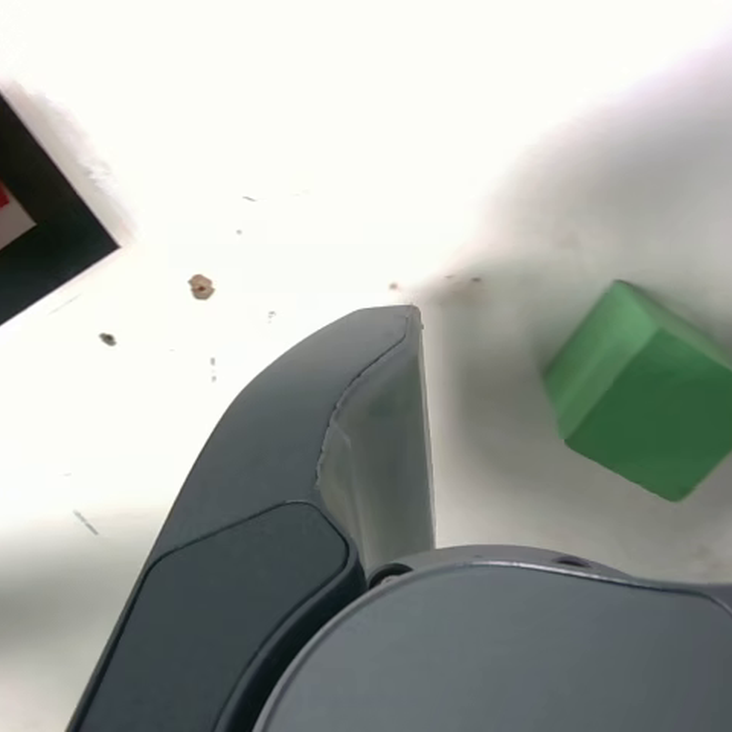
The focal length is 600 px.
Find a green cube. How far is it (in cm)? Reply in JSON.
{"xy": [656, 394], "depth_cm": 14.8}
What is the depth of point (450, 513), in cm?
21.6
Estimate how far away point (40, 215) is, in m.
0.177
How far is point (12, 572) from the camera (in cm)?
24.0
